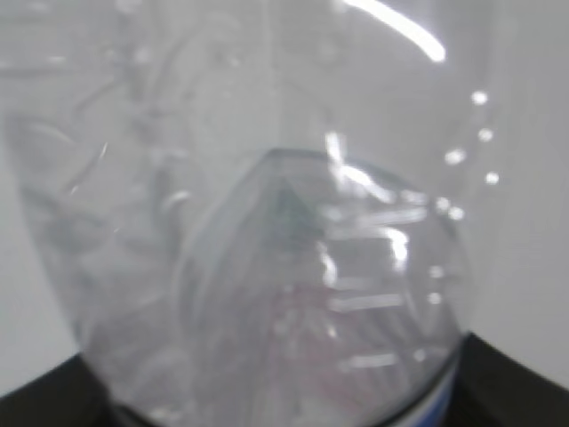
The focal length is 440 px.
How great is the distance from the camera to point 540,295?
0.225 metres

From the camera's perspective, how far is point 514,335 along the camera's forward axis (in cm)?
22.1

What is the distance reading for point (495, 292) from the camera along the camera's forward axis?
22.9 centimetres

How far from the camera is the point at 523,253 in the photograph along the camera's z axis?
233 millimetres
